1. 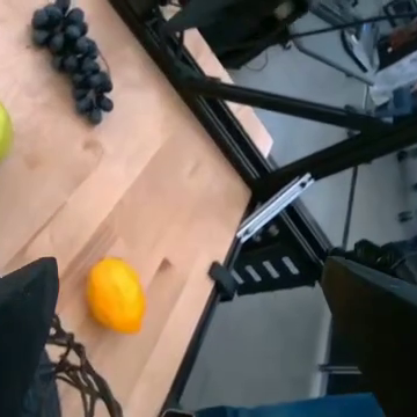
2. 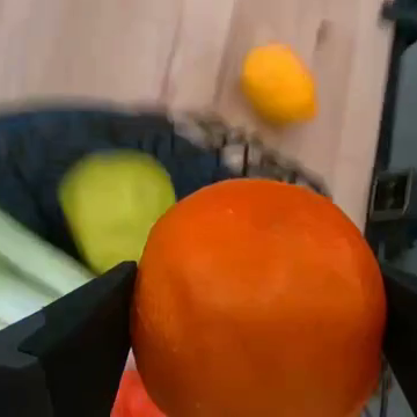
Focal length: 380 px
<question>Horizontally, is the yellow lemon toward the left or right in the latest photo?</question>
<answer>right</answer>
